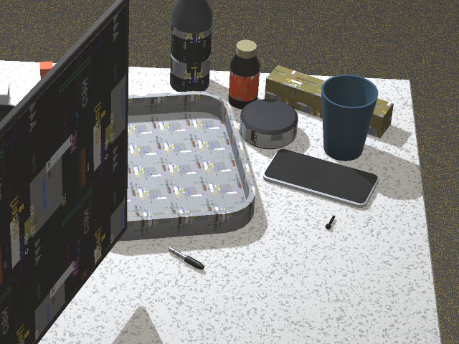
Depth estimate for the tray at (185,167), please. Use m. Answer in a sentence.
The tray at (185,167) has a depth from the camera of 2.32 metres.

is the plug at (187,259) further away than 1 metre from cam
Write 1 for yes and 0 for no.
1

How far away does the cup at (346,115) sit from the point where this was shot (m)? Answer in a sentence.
Looking through the camera, the cup at (346,115) is about 2.29 metres away.

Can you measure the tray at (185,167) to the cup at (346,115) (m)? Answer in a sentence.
Taking depth into account, the tray at (185,167) and the cup at (346,115) are 0.24 metres apart.

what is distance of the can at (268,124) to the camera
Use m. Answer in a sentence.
Along the camera's viewing axis, the can at (268,124) is 2.36 metres out.

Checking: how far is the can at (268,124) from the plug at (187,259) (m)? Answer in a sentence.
Between the can at (268,124) and the plug at (187,259), the distance is 0.29 metres.

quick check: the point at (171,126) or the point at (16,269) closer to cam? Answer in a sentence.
Between the point at (171,126) and the point at (16,269), the one that comes first in depth is the point at (16,269).

